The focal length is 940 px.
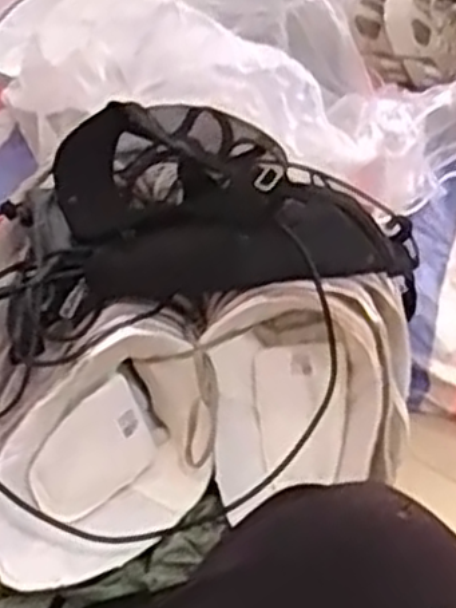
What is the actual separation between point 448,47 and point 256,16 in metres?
0.355

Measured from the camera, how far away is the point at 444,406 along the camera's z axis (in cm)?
104.7

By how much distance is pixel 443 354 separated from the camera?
1.091 m

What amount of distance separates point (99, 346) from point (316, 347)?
21.7 cm

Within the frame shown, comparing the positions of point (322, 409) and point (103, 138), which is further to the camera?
point (103, 138)

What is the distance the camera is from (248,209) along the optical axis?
87.1 cm

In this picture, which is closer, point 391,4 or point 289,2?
point 289,2

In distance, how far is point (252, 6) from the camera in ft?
3.883

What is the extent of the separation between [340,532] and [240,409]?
53.8 cm

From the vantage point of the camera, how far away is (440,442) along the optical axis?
101.6cm

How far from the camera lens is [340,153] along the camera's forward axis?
106.9 centimetres

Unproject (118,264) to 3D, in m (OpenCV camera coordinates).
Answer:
(-0.104, -0.037, 0.890)

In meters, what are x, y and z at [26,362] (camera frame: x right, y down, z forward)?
(-0.184, 0.053, 0.851)

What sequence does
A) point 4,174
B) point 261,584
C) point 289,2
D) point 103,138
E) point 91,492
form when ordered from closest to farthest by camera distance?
point 261,584 → point 91,492 → point 103,138 → point 289,2 → point 4,174

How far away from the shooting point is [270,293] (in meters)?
0.865

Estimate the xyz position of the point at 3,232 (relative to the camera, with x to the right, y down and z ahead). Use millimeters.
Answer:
(-248, -79, 1032)

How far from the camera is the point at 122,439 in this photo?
2.922ft

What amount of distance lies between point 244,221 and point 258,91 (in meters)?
0.210

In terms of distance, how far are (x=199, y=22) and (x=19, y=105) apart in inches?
13.44

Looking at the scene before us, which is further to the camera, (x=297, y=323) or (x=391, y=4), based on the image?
(x=391, y=4)

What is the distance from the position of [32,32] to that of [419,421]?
725 mm

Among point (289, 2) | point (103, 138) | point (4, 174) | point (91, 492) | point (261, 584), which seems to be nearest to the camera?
point (261, 584)

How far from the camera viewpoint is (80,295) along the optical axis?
0.905 m
